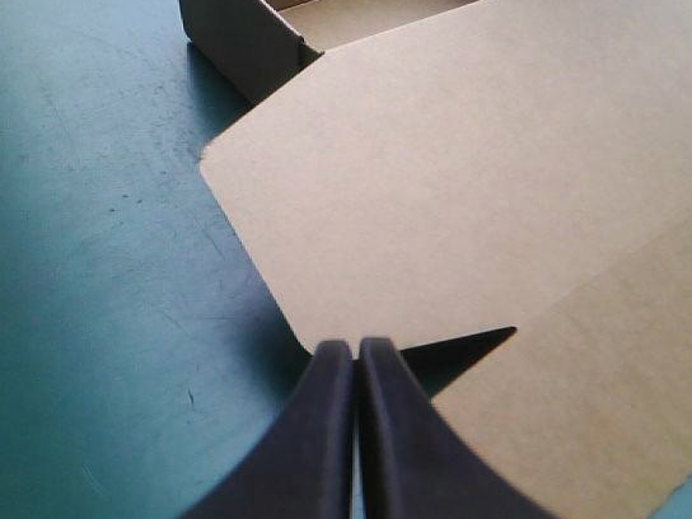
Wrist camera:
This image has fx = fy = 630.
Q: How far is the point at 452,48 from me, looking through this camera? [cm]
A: around 38.5 centimetres
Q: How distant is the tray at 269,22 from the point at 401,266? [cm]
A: around 18.6 centimetres
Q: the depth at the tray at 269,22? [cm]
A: around 38.8 centimetres
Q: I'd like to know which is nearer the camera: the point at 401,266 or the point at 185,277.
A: the point at 401,266
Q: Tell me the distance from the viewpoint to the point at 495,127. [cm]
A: around 36.4 centimetres
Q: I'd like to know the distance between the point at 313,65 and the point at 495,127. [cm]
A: around 11.2 centimetres
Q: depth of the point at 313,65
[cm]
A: around 35.8 centimetres
